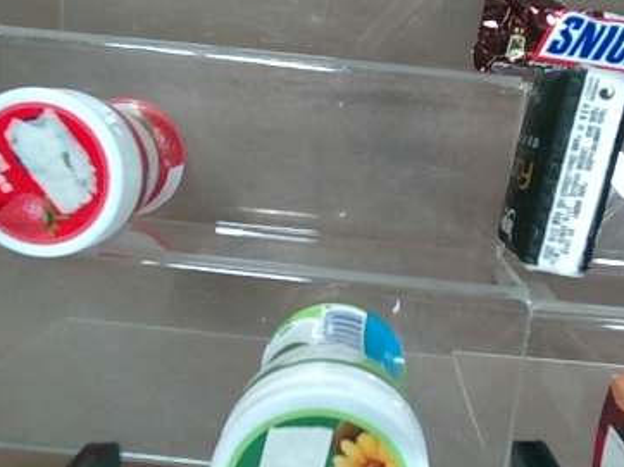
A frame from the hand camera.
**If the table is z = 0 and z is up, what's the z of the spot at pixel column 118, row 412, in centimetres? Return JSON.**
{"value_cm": 14.8}

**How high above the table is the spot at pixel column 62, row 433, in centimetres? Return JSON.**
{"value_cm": 15.0}

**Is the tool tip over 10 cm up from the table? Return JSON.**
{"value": true}

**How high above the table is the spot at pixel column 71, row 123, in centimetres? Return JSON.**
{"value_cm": 17.3}

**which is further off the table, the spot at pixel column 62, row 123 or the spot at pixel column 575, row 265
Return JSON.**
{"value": "spot at pixel column 62, row 123"}

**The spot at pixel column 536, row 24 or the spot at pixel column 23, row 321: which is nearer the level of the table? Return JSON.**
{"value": "spot at pixel column 536, row 24"}

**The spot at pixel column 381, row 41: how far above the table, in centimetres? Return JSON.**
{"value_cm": 0.0}

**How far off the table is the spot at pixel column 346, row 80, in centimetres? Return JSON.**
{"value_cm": 0.0}

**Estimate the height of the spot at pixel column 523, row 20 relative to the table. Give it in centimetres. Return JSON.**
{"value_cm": 4.0}

